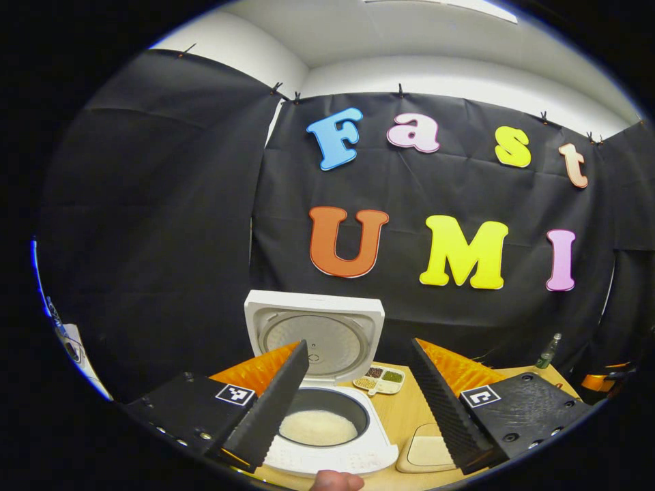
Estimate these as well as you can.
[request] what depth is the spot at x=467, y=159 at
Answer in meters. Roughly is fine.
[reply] Approximately 0.67 meters
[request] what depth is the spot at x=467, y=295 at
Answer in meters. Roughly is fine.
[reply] Approximately 0.65 meters
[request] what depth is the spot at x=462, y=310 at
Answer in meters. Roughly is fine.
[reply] Approximately 0.65 meters
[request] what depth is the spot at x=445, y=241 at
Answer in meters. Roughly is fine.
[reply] Approximately 0.71 meters
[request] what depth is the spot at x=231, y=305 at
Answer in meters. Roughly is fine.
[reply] Approximately 0.82 meters
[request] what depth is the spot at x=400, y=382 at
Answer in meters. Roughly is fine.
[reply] Approximately 0.52 meters
